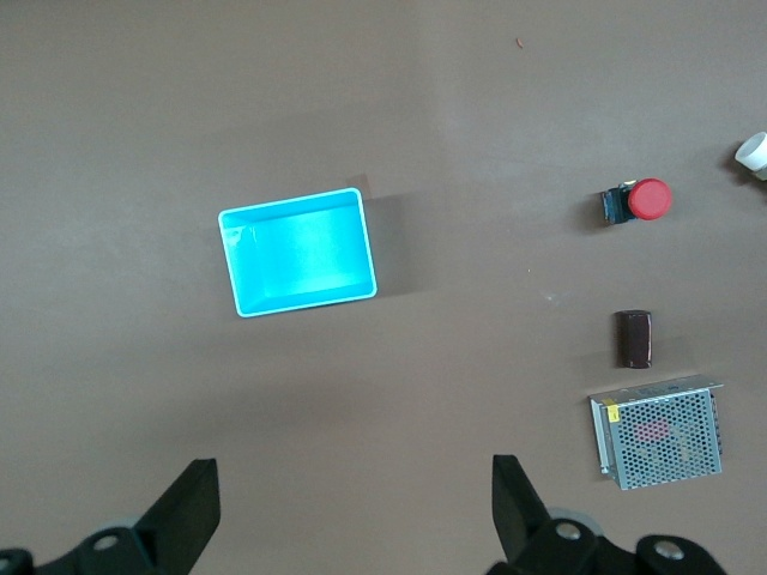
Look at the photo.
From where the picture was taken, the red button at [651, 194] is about 43.4 centimeters away.
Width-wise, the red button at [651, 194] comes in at 4.0 centimeters.
